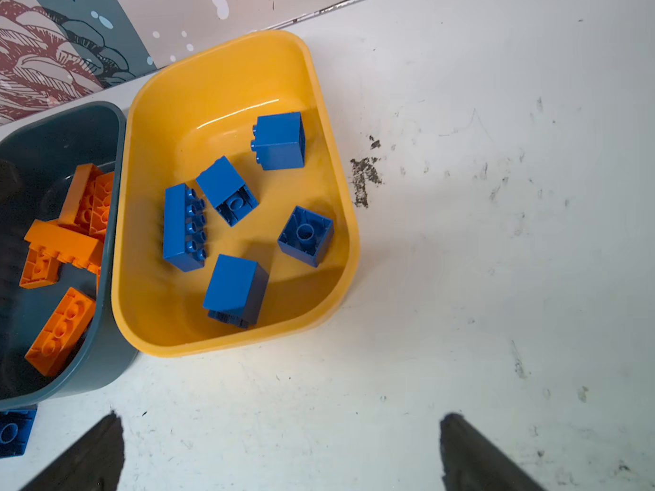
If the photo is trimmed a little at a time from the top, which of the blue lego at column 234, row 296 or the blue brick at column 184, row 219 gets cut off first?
The blue brick

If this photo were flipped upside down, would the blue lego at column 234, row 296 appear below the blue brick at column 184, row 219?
No

